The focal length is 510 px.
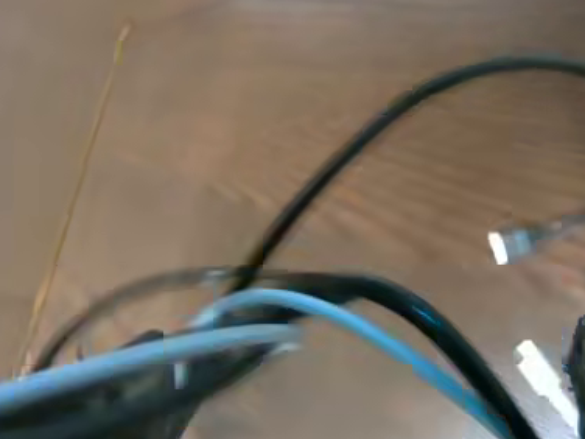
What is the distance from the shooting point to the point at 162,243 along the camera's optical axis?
0.64 metres

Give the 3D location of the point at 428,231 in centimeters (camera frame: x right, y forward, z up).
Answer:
(9.8, 35.5, -0.8)

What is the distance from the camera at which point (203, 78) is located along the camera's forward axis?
2.110 feet

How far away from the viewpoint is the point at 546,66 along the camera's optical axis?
308mm

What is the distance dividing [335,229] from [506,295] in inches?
6.30

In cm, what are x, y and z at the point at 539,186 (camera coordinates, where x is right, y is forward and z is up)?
(15.5, 29.9, 2.1)

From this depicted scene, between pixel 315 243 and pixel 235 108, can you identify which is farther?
pixel 235 108

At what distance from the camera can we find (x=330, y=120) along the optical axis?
45.5cm

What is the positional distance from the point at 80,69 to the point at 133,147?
0.650ft

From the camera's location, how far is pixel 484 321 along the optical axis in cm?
31.1

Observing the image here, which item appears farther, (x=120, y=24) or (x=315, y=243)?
(x=120, y=24)

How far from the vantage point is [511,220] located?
309 mm

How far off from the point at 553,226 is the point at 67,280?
74.5cm

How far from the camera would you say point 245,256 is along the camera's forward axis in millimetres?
511

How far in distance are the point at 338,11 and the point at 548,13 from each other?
21.4cm

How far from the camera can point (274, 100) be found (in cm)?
52.4

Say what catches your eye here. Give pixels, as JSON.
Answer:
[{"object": "black cable", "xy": [450, 78]}, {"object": "white cable", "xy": [374, 332]}]

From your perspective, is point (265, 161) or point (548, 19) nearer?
point (548, 19)
